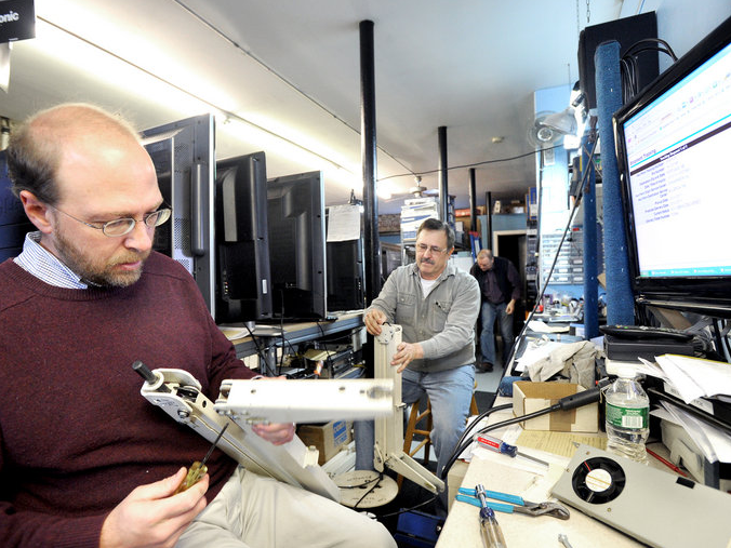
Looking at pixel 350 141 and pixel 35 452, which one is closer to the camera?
pixel 35 452

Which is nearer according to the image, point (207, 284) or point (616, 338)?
point (616, 338)

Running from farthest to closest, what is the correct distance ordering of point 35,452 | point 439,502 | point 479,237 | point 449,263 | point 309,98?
point 479,237, point 309,98, point 449,263, point 439,502, point 35,452

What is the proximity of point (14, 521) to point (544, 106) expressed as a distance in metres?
4.92

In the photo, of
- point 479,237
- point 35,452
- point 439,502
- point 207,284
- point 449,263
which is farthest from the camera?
point 479,237

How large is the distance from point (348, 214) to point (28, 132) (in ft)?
4.85

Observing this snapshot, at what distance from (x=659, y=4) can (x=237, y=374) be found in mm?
2255

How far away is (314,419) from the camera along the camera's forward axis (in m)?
0.56

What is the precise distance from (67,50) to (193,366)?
3.68 meters

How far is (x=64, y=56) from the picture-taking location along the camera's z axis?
10.4 feet

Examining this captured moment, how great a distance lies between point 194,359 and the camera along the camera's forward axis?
2.96ft

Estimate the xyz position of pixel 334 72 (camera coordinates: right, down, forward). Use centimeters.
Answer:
(-31, -202, 372)

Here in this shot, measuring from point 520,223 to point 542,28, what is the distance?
6145 mm

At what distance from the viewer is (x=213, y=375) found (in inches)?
39.4

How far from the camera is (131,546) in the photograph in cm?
55

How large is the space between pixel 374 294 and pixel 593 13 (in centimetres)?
288

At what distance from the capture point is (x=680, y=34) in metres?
1.26

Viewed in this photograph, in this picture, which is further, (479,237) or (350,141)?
(479,237)

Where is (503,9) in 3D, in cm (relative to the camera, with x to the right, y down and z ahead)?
(105, -202, 284)

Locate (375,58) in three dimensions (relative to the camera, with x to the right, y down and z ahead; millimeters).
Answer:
(98, -2041, 3518)

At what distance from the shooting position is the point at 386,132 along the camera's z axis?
5238 millimetres

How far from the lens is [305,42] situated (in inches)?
127

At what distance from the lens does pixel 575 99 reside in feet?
6.13
